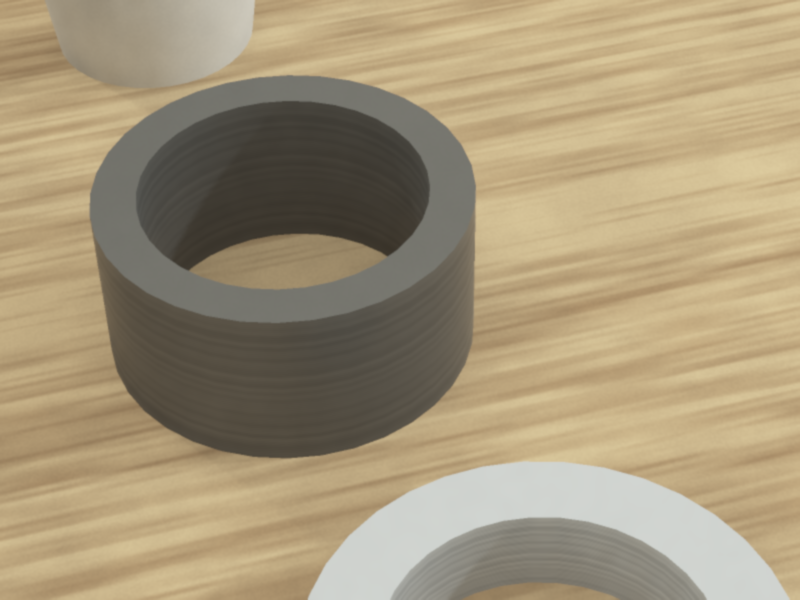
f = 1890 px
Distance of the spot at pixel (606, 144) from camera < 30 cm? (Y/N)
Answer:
N
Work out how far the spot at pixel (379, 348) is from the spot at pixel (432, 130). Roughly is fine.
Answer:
roughly 7 cm
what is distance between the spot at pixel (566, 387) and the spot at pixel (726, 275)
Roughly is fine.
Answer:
roughly 6 cm
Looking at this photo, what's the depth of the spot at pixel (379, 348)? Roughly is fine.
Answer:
I'd say 47 cm.
